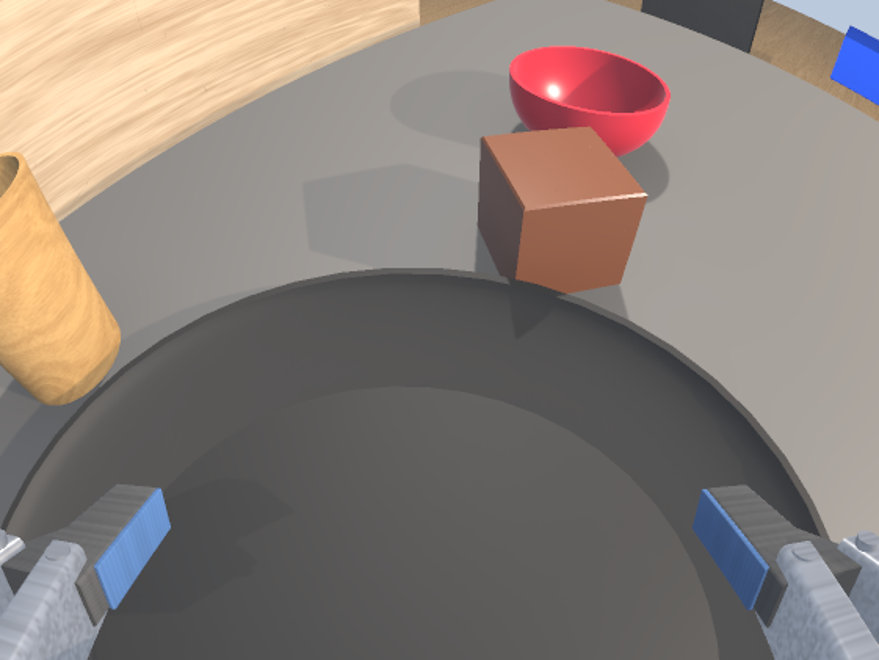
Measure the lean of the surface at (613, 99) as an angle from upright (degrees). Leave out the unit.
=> 32
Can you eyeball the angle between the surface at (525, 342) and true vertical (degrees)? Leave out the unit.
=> 66
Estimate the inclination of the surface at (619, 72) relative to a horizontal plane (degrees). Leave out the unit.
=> 83
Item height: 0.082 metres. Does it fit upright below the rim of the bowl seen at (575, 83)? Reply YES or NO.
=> NO
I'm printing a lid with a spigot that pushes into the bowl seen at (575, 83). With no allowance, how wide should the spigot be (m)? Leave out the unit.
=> 0.083
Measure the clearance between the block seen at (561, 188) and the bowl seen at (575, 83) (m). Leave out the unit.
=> 0.030
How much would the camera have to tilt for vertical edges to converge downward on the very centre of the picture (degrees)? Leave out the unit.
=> 39
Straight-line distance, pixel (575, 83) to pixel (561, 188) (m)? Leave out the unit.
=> 0.165
